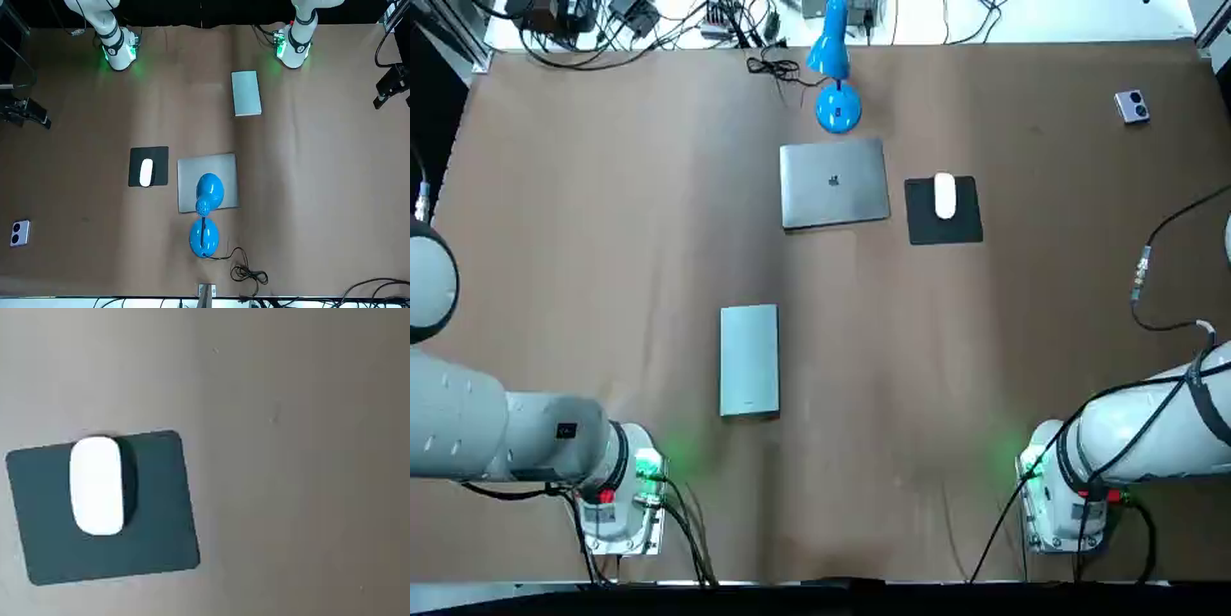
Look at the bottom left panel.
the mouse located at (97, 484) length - 0.113 m.
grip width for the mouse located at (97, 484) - 0.060 m.
